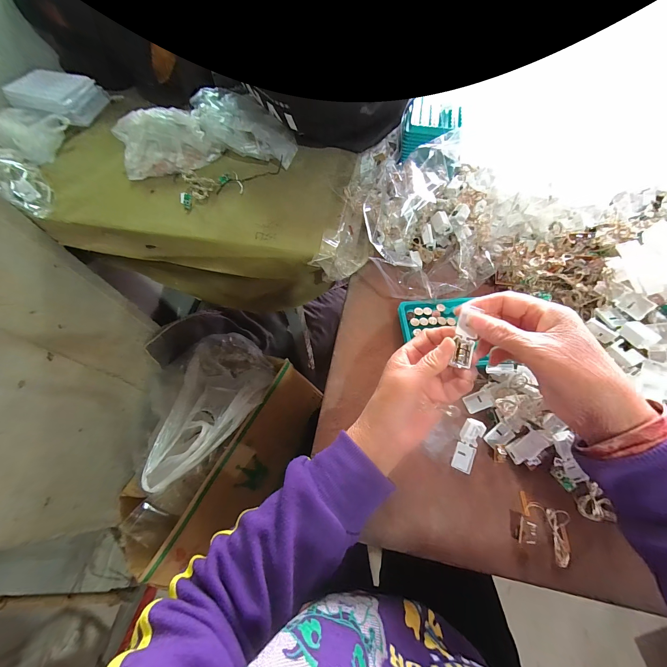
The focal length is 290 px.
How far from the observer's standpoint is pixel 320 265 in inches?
15.71

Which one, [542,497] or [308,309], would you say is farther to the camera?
[308,309]

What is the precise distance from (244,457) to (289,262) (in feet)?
1.23

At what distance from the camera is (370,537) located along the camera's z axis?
28.8 centimetres

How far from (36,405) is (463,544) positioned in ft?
2.14

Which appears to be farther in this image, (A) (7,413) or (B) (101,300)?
(B) (101,300)

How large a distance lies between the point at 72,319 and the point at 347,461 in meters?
0.60

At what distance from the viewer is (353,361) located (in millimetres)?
370

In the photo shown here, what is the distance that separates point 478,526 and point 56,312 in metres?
0.71

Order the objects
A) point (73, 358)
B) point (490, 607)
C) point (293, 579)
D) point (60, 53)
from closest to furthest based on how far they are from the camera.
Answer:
1. point (293, 579)
2. point (490, 607)
3. point (73, 358)
4. point (60, 53)

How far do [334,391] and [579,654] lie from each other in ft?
3.59

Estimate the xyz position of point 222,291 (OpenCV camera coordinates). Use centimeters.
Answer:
(-20.5, -7.9, 53.9)

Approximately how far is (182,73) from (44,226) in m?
0.38

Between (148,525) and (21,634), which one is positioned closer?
(148,525)

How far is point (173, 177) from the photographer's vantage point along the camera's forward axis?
1.650 feet

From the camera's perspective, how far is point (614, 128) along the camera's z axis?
0.56m

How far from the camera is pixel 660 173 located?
481 millimetres

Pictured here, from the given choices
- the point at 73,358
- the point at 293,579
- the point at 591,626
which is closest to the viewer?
the point at 293,579

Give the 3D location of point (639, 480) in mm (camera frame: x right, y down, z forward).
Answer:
(198, 95, 188)

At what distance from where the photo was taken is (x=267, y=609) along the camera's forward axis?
0.22 meters

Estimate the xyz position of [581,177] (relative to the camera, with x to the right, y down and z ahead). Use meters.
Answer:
(0.449, -0.282, 0.526)

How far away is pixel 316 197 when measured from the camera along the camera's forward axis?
455 mm

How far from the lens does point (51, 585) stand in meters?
0.77
